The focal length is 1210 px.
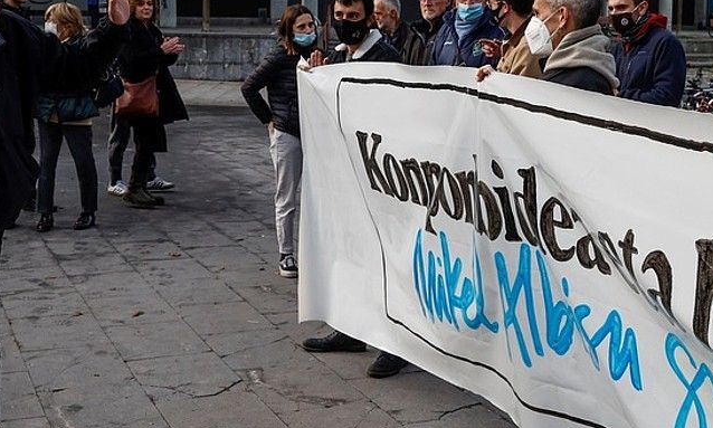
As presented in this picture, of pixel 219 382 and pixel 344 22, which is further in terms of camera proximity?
pixel 344 22

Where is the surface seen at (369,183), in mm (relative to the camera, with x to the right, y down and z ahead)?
(60, -134, 5422)

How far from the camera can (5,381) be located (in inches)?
235

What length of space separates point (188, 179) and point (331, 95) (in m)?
7.19

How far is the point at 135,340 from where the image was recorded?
264 inches

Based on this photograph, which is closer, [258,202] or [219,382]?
[219,382]

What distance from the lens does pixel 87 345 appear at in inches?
260

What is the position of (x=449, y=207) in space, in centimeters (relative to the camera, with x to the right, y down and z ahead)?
(36, -3, 466)

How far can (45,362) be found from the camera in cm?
629

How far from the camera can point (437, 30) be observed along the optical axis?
8551 mm

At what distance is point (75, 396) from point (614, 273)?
10.2 feet

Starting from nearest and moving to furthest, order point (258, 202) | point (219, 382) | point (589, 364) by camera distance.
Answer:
point (589, 364) → point (219, 382) → point (258, 202)

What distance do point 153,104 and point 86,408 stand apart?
224 inches

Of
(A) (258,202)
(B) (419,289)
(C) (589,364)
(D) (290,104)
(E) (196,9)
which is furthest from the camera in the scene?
(E) (196,9)

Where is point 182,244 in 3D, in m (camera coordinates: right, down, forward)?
(-1.33, 0.24, 9.49)

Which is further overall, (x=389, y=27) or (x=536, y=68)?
(x=389, y=27)

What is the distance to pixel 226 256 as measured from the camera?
8974mm

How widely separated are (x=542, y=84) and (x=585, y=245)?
634 mm

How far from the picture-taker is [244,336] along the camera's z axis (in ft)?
22.1

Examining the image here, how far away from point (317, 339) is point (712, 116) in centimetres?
368

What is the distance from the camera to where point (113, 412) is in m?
5.45

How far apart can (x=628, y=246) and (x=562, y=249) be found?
1.50 ft

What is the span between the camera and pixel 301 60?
24.4 feet
